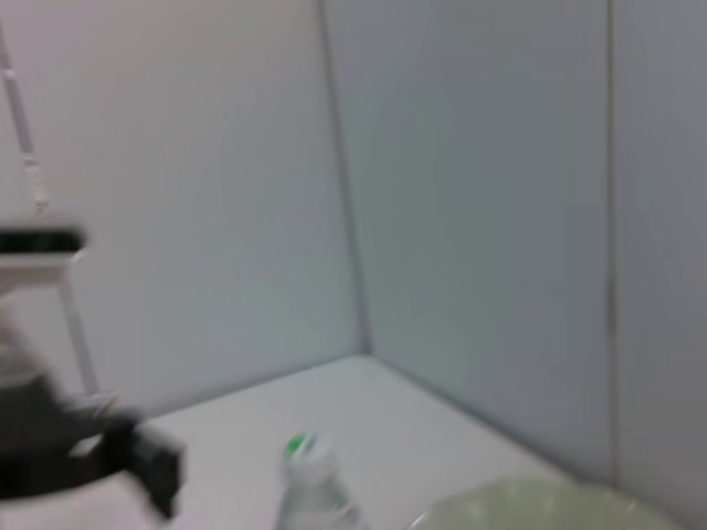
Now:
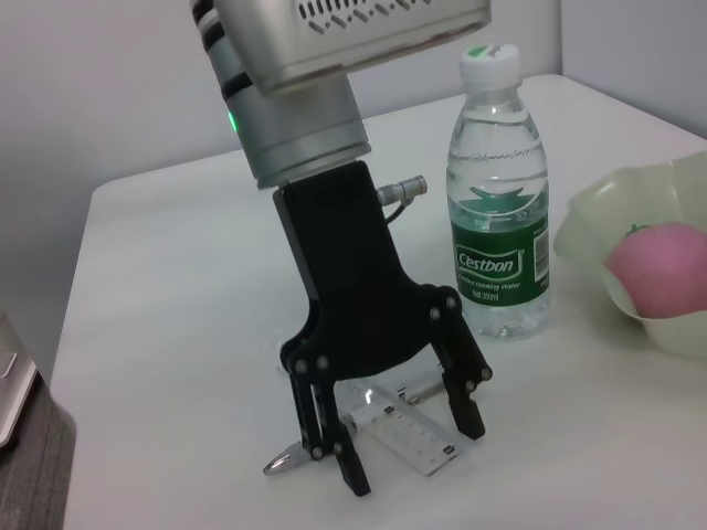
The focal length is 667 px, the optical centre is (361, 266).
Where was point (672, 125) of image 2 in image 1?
[470, 418]
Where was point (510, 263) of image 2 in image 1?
out of view
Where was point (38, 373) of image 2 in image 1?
out of view
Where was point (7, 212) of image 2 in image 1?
out of view
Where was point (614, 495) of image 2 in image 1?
out of view
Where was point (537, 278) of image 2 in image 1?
out of view
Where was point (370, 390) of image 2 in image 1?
out of view
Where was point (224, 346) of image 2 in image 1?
out of view
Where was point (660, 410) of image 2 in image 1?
out of view
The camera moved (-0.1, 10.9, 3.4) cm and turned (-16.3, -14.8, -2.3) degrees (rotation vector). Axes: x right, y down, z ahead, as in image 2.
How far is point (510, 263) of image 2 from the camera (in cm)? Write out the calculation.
In image 1: out of view, so can't triangulate
Depth ≈ 39.8 cm
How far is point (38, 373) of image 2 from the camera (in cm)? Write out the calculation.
In image 1: out of view, so can't triangulate
Depth ≈ 175.3 cm
